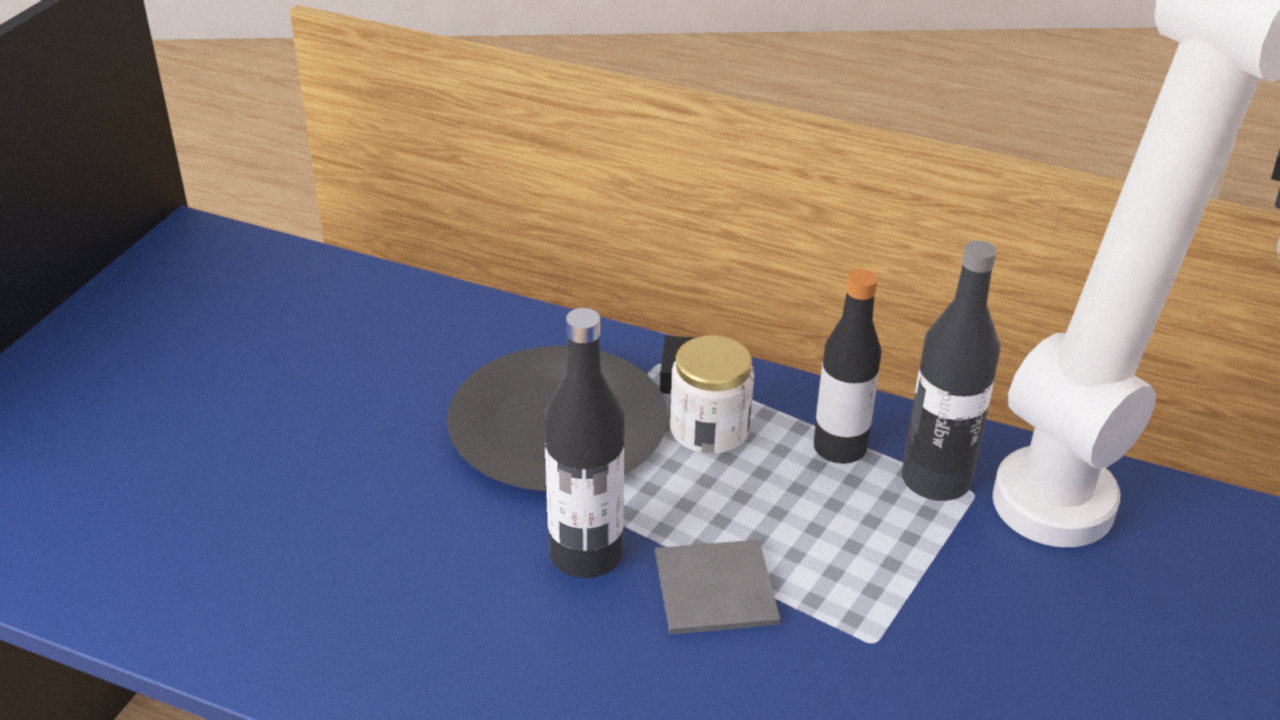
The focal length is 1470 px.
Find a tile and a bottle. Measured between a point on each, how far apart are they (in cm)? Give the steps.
Tile: at (716, 587), depth ≈ 145.8 cm
Bottle: at (584, 459), depth ≈ 137.5 cm
Offset across the image ≈ 18.5 cm
Depth offset = 145.8 - 137.5 = 8.3 cm
Total distance = sqrt(offset across the image^2 + depth offset^2) = sqrt(18.5^2 + 8.3^2) = 20.3 cm
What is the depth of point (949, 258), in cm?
196.0
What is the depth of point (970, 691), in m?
1.374
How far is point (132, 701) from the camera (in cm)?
218.7
